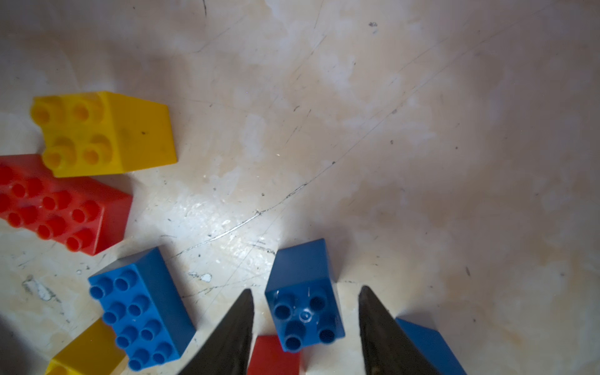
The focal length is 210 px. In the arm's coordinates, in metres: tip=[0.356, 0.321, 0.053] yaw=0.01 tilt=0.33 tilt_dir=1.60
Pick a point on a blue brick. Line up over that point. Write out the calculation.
Blue brick: at (134, 289)
Where the gripper would land: (303, 301)
Offset right in the picture ~ -0.099 m
Offset up in the picture ~ -0.011 m, after correcting for the viewing angle (in raw pixels, the point is above the landing spot)
Picture right, in the arm's axes = (cos(yaw), sin(yaw)) = (cos(0.01), sin(0.01)) = (1.000, 0.010)
Picture up, in the arm's axes = (-sin(yaw), cos(yaw)) = (-0.010, 1.000)
Move = offset right * picture right + offset up * picture up = -0.099 * (1.000, 0.010) + (-0.011) * (-0.010, 1.000) = (-0.099, -0.012) m
Goal = tip + move = (0.356, 0.321) + (-0.099, -0.012) = (0.257, 0.309) m
Distance to move = sqrt((-0.099)**2 + (-0.012)**2) = 0.100 m
Lined up to begin with (within 0.02 m)? 0.100 >= 0.02, so no
